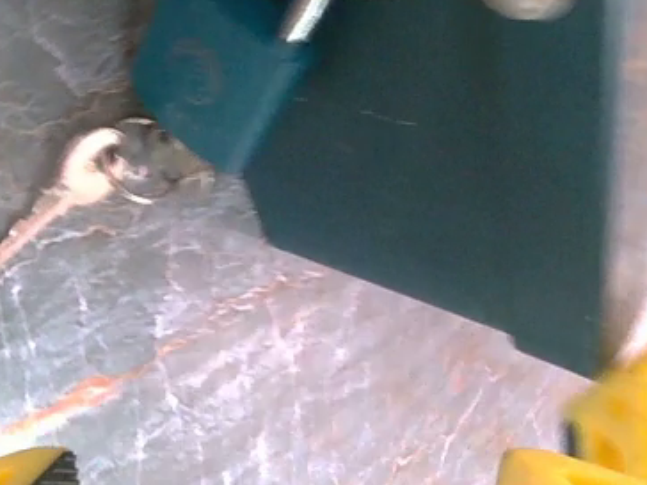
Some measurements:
Q: Identify the one closer to the camera: the point at column 134, row 185 or the point at column 557, row 134.
A: The point at column 557, row 134.
Q: whats closer to the camera the padlock at column 224, row 98 or the point at column 164, row 249
A: The padlock at column 224, row 98.
Q: What distance is the point at column 180, row 373 from the camera at in cm?
A: Around 14.8 cm.
Q: Less than 5 cm from the camera: is that where the point at column 223, row 95 is?
A: No.
Q: What distance separates the point at column 484, row 164 from the camera in cm?
A: Around 9.9 cm.
Q: How far is the padlock at column 224, row 98 located from the point at column 484, row 164 in cm?
A: Around 3.9 cm.
Q: Camera distance of the point at column 363, row 185 in cm?
A: Around 11.9 cm.
Q: Can you estimate how far the point at column 557, row 134 is from the point at column 164, row 249 in cm?
A: Around 7.6 cm.
